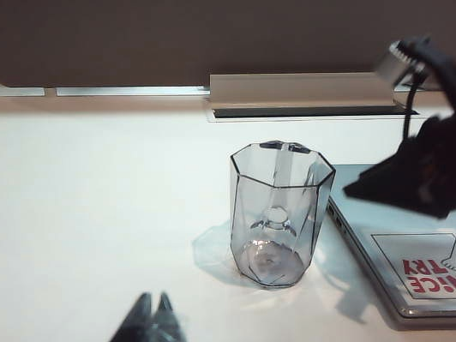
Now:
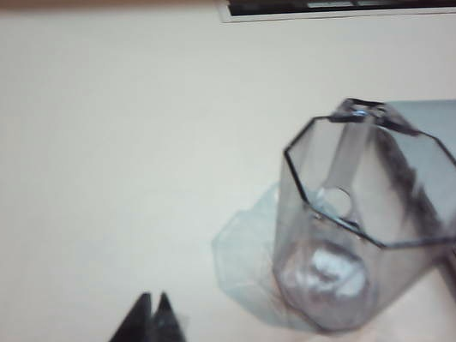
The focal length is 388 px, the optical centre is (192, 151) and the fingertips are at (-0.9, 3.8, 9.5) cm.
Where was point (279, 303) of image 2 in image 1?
[236, 274]
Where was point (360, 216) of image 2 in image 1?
[291, 218]
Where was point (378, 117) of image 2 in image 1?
[290, 146]
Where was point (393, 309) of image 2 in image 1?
[313, 277]
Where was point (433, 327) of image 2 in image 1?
[340, 286]
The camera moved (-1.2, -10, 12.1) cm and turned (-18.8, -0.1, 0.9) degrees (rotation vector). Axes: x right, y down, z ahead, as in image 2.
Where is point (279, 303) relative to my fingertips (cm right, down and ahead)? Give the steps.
Match in image 1: (236, 274)
Lens distortion: small
With the camera's turn undone = (236, 274) rotated by (18.8, 0.1, -0.9) degrees = (235, 142)
Shift in y = 142 - 303 = -161 px
Pixels from centre = 142 - 151 = -9 px
Depth = (focal length * move down - pixels from centre * move ahead) / shift = (388 * (-10) - (-9) * 12.1) / (-161) = (-3880 - (-108.9)) / (-161) = -3771.1 / (-161) = 23.4 cm
Right of the camera = (x - centre x) * depth / focal length = (279 - 192) * 23.4 / 388 = 5.2 cm
Down from the camera = (y - centre y) * depth / focal length = (303 - 151) * 23.4 / 388 = 9.2 cm
Offset = (right, down, depth) - fingertips = (5.2, 9.2, 23.4) - (-0.9, 3.8, 9.5) = (6.1, 5.4, 13.9) cm
Would the fingertips close on that exact spot? no
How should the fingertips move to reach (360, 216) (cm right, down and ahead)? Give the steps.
Match in image 1: (291, 218)
Lens distortion: small
With the camera's turn undone = (291, 218) rotated by (18.8, 0.1, -0.9) degrees = (292, 88)
Shift in y = 88 - 216 = -128 px
Pixels from centre = 88 - 151 = -63 px
Depth = (focal length * move down - pixels from centre * move ahead) / shift = (388 * (-10) - (-63) * 12.1) / (-128) = (-3880 - (-762.3)) / (-128) = -3117.7 / (-128) = 24.4 cm
Right of the camera = (x - centre x) * depth / focal length = (360 - 192) * 24.4 / 388 = 10.6 cm
Down from the camera = (y - centre y) * depth / focal length = (216 - 151) * 24.4 / 388 = 4.1 cm
Offset = (right, down, depth) - fingertips = (10.6, 4.1, 24.4) - (-0.9, 3.8, 9.5) = (11.5, 0.3, 14.9) cm
Would the fingertips close on that exact spot? no
